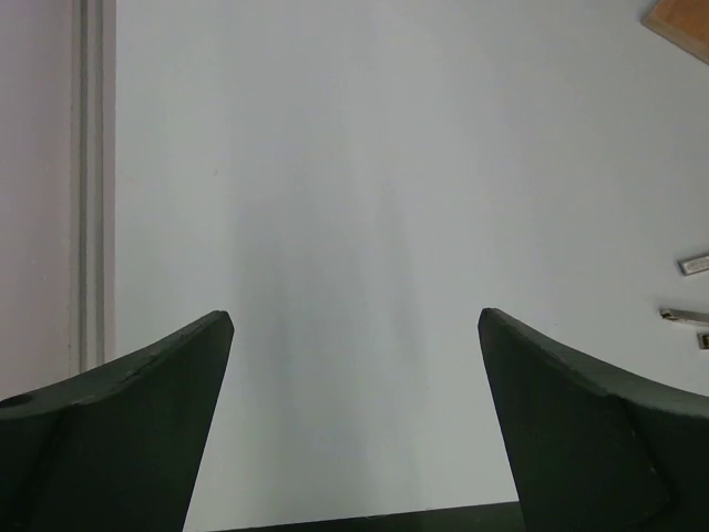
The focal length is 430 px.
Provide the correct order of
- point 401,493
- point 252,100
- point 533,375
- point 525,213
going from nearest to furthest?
point 533,375, point 401,493, point 525,213, point 252,100

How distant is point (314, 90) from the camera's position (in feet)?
1.404

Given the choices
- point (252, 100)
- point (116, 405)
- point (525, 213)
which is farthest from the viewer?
point (252, 100)

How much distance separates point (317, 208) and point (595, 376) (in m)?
0.340

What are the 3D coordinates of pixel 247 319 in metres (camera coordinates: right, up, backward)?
(-0.101, -0.046, -0.393)

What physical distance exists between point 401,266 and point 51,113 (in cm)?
39.1

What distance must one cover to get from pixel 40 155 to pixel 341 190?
0.986 feet

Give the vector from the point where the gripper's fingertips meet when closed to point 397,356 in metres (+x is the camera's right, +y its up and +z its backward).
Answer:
(0.036, -0.059, -0.232)

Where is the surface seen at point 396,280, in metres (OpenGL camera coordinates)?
(0.034, -0.011, -0.392)

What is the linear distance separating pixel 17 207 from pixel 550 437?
18.45 inches

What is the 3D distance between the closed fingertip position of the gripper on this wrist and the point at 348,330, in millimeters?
241

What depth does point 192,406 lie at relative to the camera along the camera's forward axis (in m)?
0.117

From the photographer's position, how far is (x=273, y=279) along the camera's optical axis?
39.8 centimetres

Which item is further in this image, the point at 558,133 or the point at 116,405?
the point at 558,133

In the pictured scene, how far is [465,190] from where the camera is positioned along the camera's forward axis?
1.322 ft

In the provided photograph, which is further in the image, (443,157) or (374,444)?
(443,157)

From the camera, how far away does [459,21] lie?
433mm

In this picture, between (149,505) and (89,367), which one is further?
(89,367)

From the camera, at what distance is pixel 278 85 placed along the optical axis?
1.413 ft

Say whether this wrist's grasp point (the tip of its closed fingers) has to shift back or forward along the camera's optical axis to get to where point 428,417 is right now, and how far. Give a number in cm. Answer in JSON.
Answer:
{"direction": "forward", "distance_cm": 22.3}

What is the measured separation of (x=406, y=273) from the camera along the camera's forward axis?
0.393 m

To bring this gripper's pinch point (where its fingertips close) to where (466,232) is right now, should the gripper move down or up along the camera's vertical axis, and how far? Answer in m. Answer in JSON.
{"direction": "up", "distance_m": 0.052}

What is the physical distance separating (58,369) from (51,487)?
421 millimetres

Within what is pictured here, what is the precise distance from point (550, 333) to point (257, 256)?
0.891ft

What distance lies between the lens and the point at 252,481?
371 millimetres

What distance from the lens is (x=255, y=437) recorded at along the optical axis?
1.236 ft

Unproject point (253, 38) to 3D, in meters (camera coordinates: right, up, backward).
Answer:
(-0.108, 0.237, -0.441)
